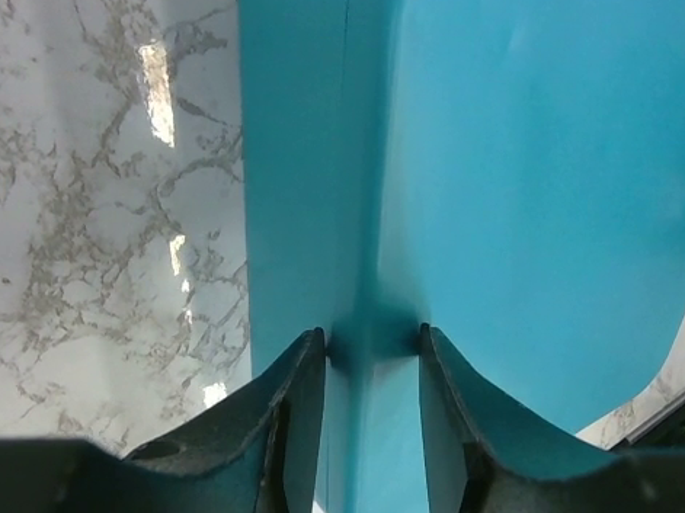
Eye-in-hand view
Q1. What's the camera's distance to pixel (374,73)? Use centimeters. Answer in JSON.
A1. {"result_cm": 11.3}

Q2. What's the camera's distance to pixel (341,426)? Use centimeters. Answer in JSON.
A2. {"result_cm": 15.3}

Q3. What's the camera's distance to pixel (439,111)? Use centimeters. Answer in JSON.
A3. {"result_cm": 12.1}

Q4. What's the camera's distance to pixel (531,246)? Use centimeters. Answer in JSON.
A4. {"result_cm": 15.8}

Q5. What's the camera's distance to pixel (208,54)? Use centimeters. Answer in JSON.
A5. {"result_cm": 15.6}

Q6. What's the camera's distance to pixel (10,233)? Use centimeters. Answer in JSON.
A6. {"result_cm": 14.6}

